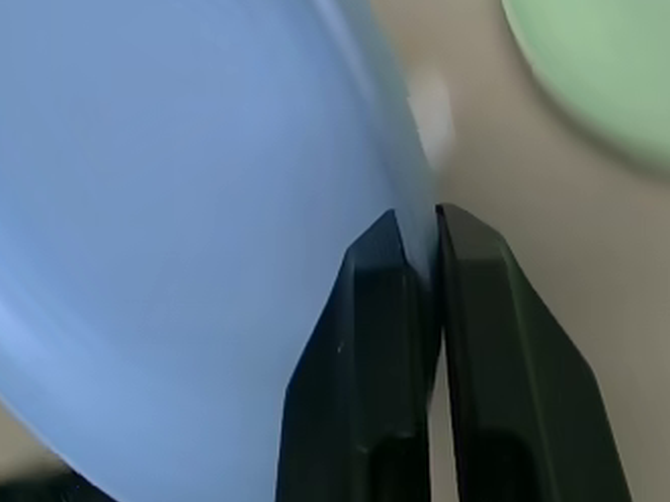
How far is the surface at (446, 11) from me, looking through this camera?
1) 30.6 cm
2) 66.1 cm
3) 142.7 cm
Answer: 1) 30.6 cm
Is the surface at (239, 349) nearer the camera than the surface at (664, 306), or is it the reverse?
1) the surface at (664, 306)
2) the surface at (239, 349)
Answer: 2) the surface at (239, 349)
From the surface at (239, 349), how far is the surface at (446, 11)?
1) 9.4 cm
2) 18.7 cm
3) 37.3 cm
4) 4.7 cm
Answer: 2) 18.7 cm
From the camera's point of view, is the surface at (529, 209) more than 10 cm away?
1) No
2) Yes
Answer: 2) Yes
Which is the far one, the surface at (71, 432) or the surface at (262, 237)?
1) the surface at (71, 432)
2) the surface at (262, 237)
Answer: 1) the surface at (71, 432)
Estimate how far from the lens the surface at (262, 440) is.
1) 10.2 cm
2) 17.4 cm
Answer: 2) 17.4 cm
